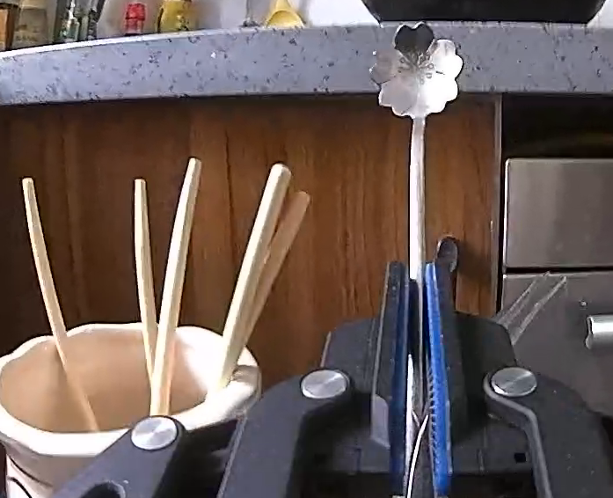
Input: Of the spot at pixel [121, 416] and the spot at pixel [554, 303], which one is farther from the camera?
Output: spot at pixel [554, 303]
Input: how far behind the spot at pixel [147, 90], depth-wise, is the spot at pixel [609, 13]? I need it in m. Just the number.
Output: 0.402
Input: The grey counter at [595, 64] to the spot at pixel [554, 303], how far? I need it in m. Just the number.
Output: 0.162
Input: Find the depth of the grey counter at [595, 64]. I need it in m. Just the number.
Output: 0.277
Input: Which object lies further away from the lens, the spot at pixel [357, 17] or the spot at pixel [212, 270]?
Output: spot at pixel [357, 17]
